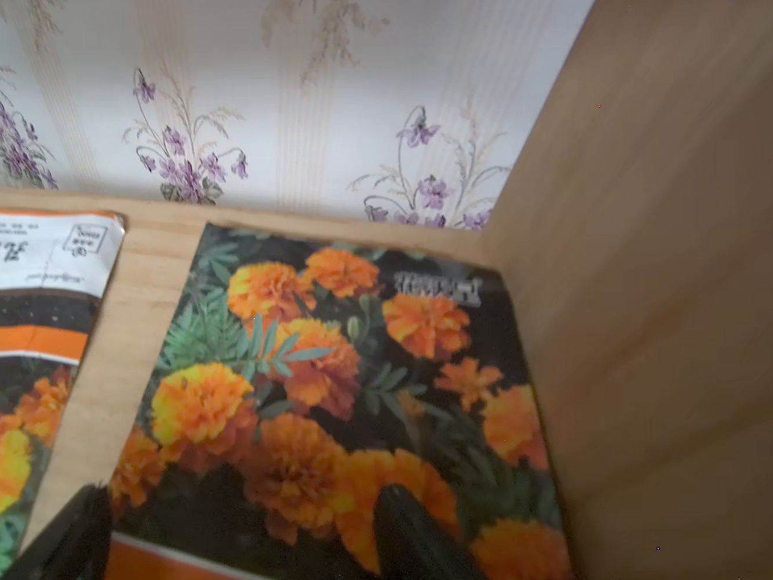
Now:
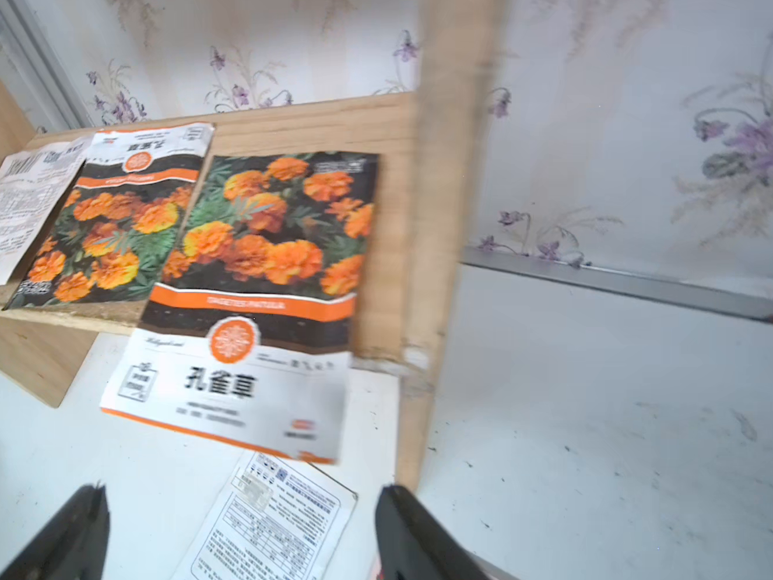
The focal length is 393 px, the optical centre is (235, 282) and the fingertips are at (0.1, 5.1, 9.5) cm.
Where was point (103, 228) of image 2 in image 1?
out of view
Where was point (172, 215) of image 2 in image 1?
[16, 471]
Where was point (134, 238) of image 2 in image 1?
out of view
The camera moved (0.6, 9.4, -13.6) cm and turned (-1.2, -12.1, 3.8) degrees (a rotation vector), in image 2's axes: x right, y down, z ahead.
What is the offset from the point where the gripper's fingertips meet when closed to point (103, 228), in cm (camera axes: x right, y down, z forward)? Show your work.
Match in image 1: out of view, so can't triangulate
Depth ≈ 26.4 cm
Right of the camera ≈ -8.9 cm
Down from the camera ≈ -3.4 cm
From the fingertips = (right, down, depth) - fingertips = (-8.9, -3.4, 26.4) - (0.1, 5.1, 9.5) = (-9.0, -8.5, 16.9) cm
Would closing now pinch that exact spot? no
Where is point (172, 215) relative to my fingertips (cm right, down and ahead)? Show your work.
Match in image 1: (16, 471)
Lens distortion: small
Corrected for the turn = (16, 471) rotated by (1.2, 12.1, -3.8) degrees = (127, 456)
Shift in y = 456 - 215 = 241 px
Pixels from centre = 456 - 282 = 174 px
Depth = (focal length × move down - pixels from centre × move ahead) / shift = (393 × 9.4 - 174 × (-13.6)) / 241 = (3694.2 - (-2366.4)) / 241 = 6060.6 / 241 = 25.1 cm
Right of the camera ≈ -4.0 cm
Down from the camera ≈ -4.0 cm
From the fingertips = (right, down, depth) - fingertips = (-4.0, -4.0, 25.1) - (0.1, 5.1, 9.5) = (-4.1, -9.1, 15.6) cm
Would closing now pinch that exact spot? no
